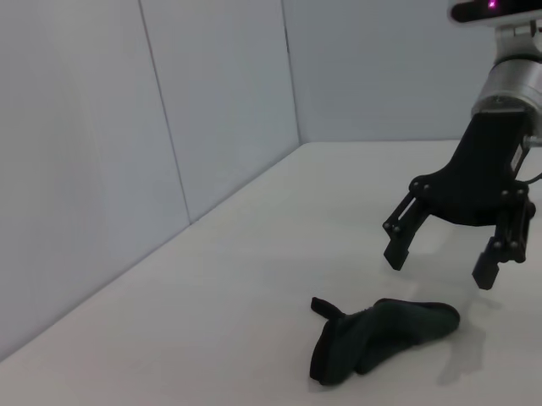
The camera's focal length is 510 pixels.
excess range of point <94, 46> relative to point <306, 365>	130 millimetres
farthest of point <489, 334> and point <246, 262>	point <246, 262>
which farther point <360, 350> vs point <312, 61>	point <312, 61>
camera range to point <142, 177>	644 millimetres
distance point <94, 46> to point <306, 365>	398 millimetres
